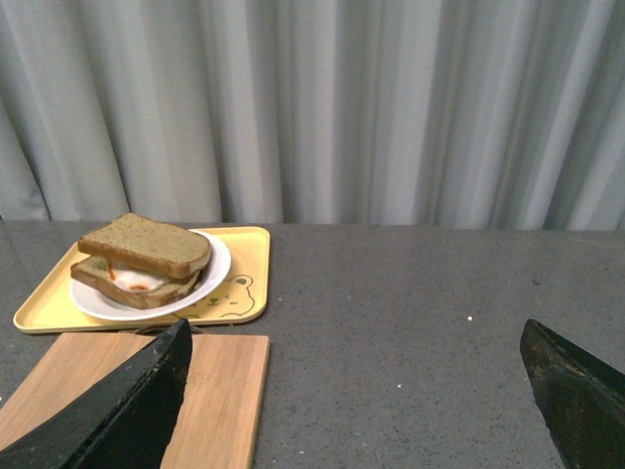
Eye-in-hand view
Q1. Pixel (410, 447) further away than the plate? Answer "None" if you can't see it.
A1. No

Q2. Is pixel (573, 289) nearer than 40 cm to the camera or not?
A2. No

